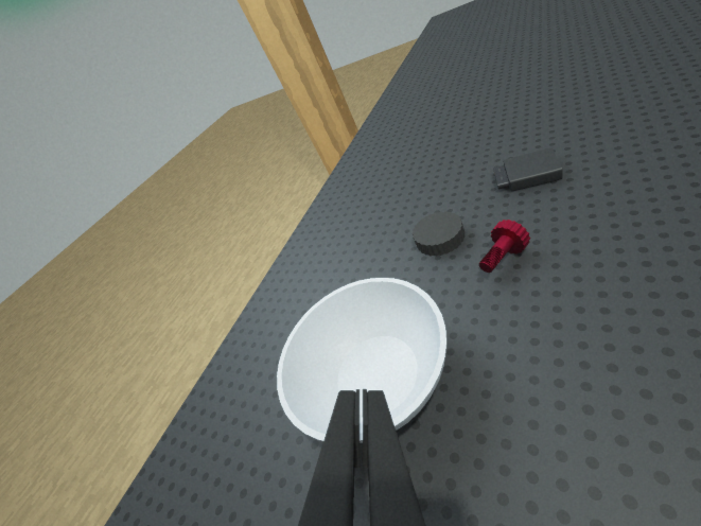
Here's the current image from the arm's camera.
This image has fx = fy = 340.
- Which one is more in the foreground, the surface at (478, 18) or the bowl at (363, 352)?
- It looks like the bowl at (363, 352) is nearer.
- Range to the plug at (528, 170)?
- 27.0 centimeters from the camera.
- How far away from the viewer does the cap at (438, 233) sit?
- Estimated at 26.1 centimeters.
- As seen in the photo, which lies farther from the camera: the bolt at (506, 241) or the surface at (457, 515)?
- The bolt at (506, 241) is further.
- For this image, determine the depth of the surface at (332, 132).
- Maybe 158.3 centimeters.
- Does the surface at (268, 303) appear deeper in the image than the surface at (661, 351)?
- Yes
